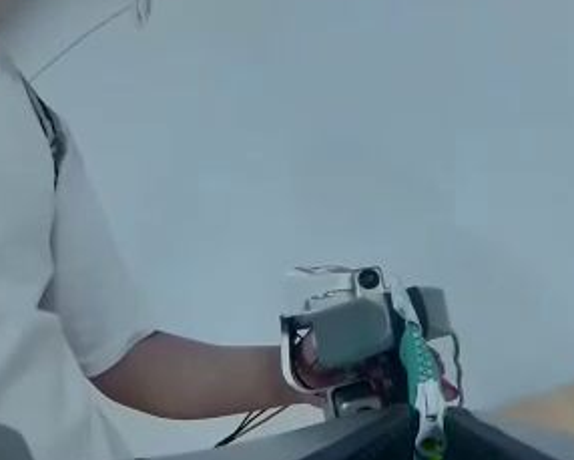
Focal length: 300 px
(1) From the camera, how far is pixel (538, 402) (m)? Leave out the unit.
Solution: 0.407
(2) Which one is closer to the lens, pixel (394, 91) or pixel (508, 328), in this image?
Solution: pixel (508, 328)
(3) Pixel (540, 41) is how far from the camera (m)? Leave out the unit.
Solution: 0.572
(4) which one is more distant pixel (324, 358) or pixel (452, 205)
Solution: pixel (452, 205)
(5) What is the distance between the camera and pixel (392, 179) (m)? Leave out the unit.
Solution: 0.696
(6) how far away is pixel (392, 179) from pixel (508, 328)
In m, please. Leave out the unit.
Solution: 0.479
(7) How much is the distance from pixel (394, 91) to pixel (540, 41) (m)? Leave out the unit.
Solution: 0.461
